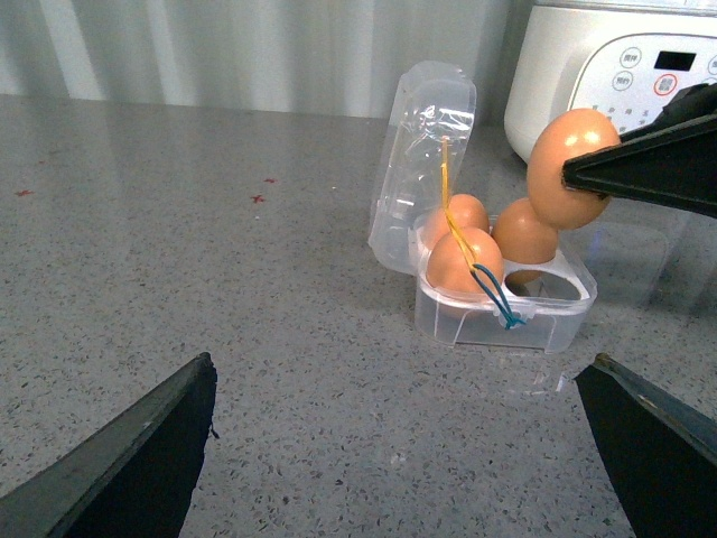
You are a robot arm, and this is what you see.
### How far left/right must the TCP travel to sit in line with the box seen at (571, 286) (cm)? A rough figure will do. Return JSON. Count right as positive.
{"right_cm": 12}

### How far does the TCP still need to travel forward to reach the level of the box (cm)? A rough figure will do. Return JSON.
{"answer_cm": 16}

